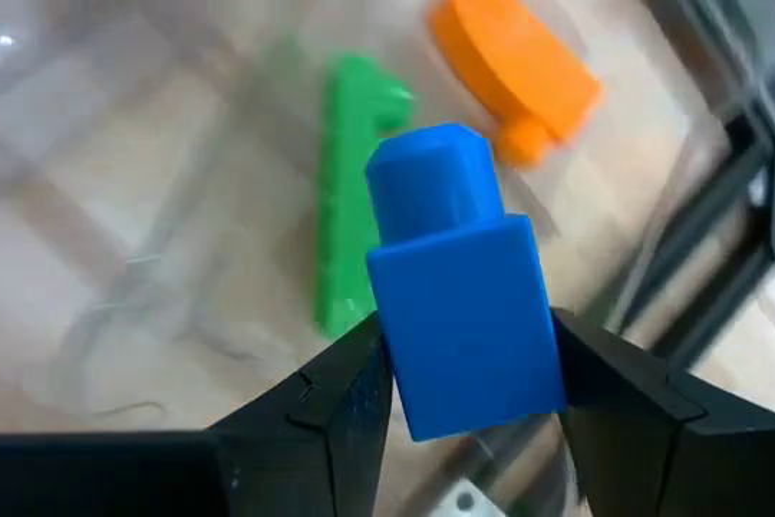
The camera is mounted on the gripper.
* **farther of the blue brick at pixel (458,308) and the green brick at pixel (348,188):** green brick
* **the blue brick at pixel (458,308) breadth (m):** 0.031
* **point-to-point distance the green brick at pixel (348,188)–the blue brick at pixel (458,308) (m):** 0.133
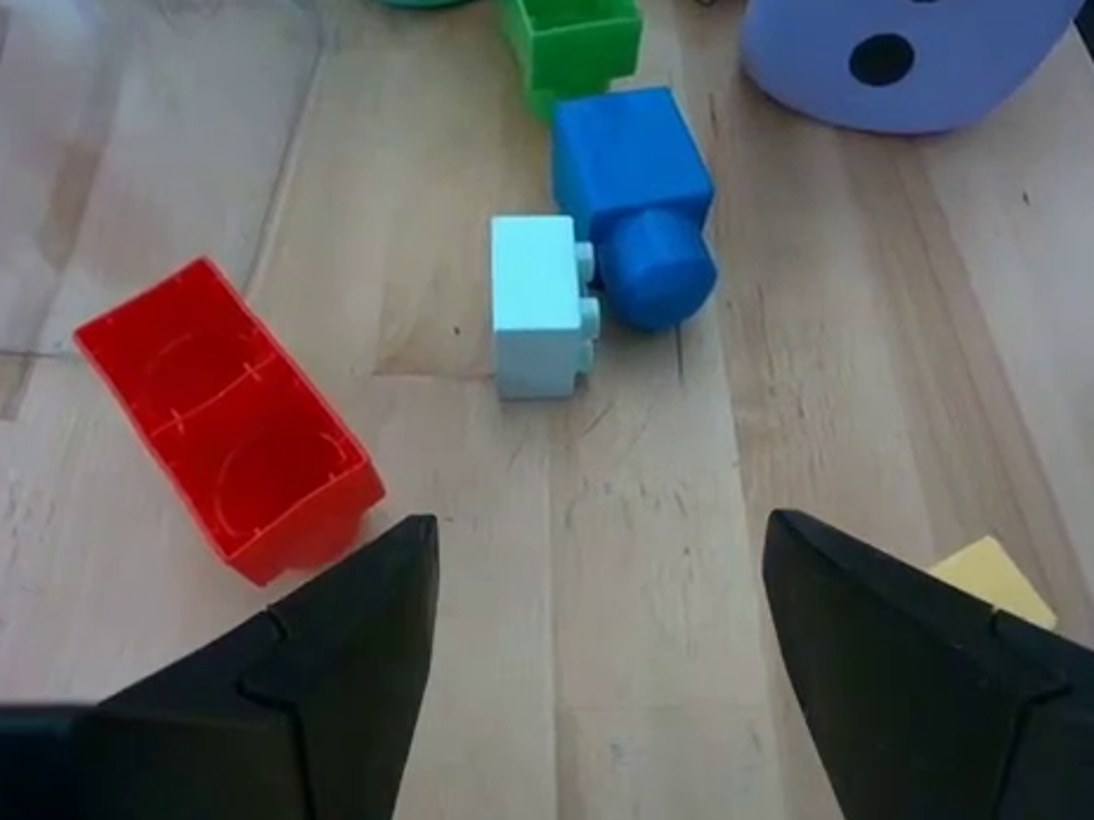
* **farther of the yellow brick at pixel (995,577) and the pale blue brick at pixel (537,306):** pale blue brick
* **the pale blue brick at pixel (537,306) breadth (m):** 0.024
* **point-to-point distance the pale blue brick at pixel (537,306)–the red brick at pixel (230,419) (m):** 0.067
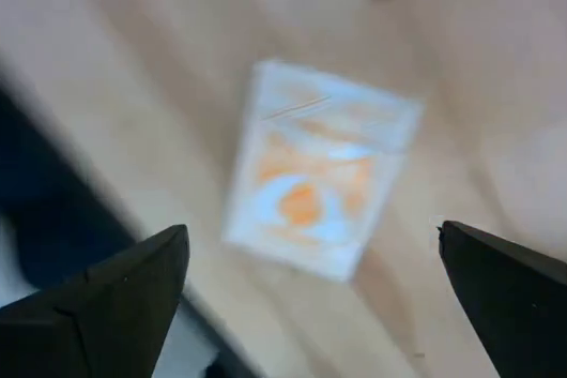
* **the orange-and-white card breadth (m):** 0.069
